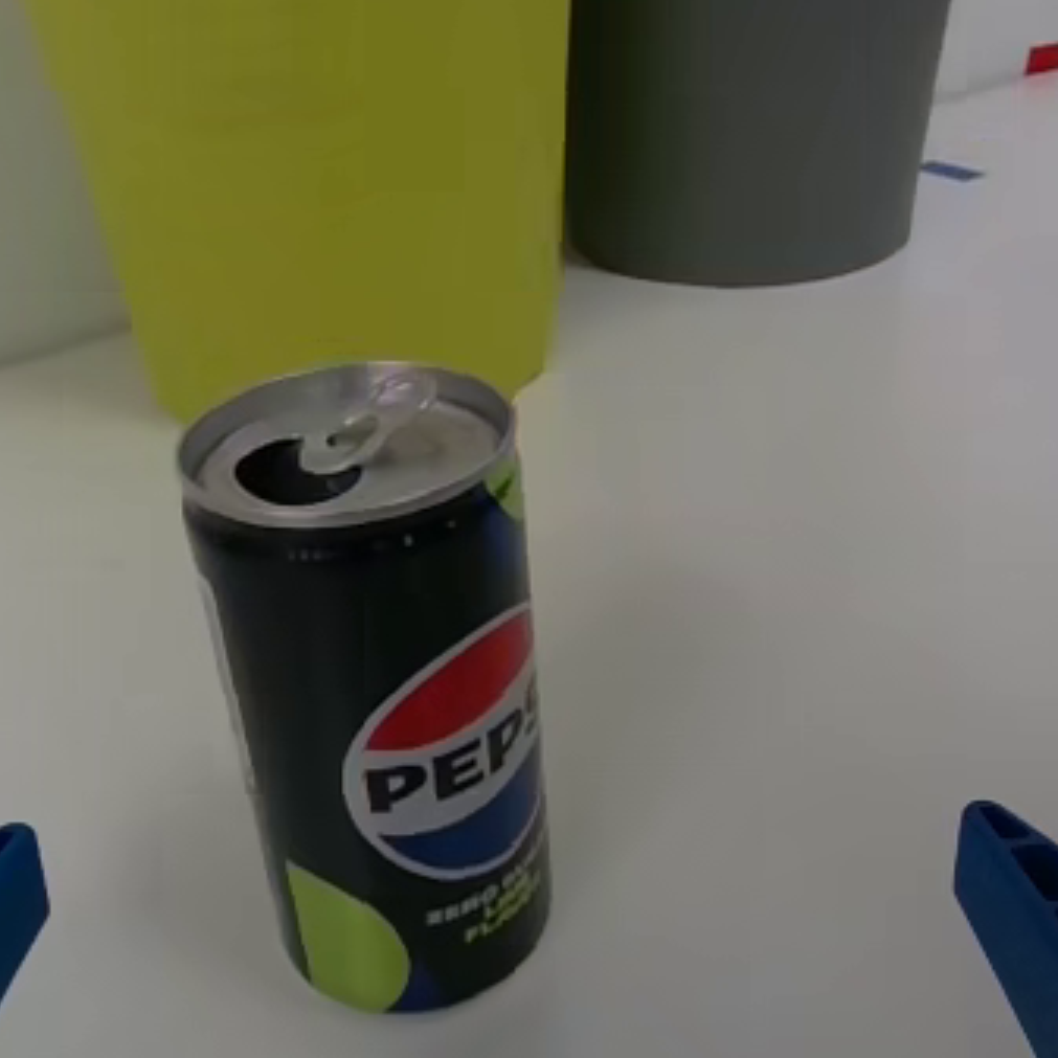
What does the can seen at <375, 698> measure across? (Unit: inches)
Around 2.0in.

